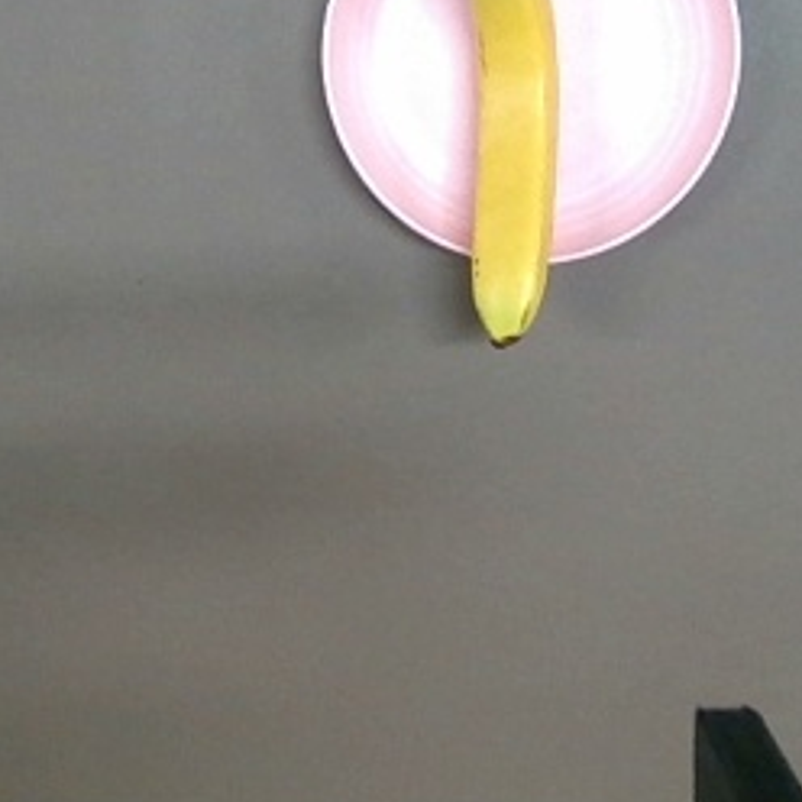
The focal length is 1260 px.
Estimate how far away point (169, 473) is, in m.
0.643
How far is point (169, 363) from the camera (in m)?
0.634
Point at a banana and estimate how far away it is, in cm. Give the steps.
Location: (512, 4)
Edge pixels: (481, 124), (558, 118)
Apparent size = sqrt((558 - 481)^2 + (124 - 118)^2) = 77 px
Physical size ≈ 3.5 cm
Distance from the camera = focal length * physical size / apparent size = 1260 * 3.5 / 77 = 57.3 cm
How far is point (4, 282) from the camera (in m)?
0.629
